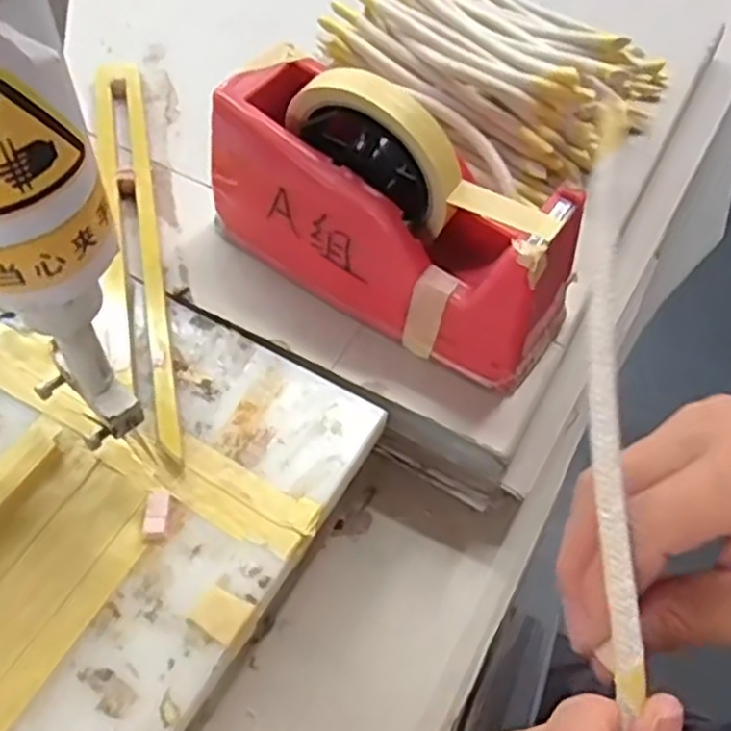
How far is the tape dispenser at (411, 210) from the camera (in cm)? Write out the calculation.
Edge pixels: (212, 109), (565, 310)
Real span ≈ 20.9 cm
Apparent span = √((565 - 212)² + (310 - 109)²) = 406 px
Focal length ≈ 760 px
Depth = focal length × real span / apparent span = 760 × 20.9 / 406 = 39.1 cm
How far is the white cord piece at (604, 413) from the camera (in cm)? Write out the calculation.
Edge pixels: (601, 116), (624, 726)
Real span ≈ 20.1 cm
Apparent span = √((624 - 601)² + (726 - 116)²) = 610 px
Depth = focal length × real span / apparent span = 760 × 20.1 / 610 = 25.0 cm
